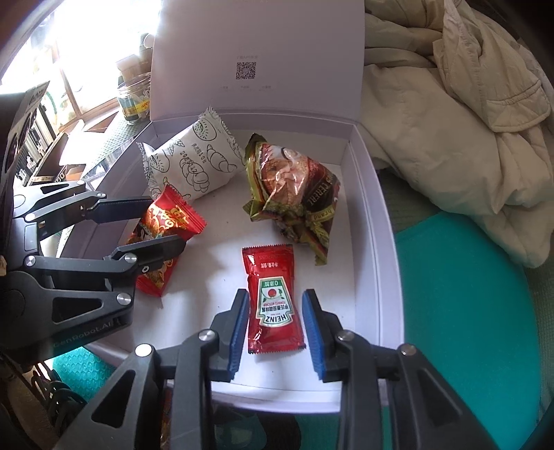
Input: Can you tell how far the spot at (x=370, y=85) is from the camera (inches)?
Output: Roughly 7 in from the viewpoint.
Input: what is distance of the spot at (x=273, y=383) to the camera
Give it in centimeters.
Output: It's roughly 12 cm from the lens.
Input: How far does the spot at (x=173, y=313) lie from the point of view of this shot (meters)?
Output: The spot at (x=173, y=313) sits about 0.14 m away.
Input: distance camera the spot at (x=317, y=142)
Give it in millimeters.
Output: About 199 mm.
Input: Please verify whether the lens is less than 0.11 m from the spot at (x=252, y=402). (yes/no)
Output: Yes.
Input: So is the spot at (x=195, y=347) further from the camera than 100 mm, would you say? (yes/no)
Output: No.
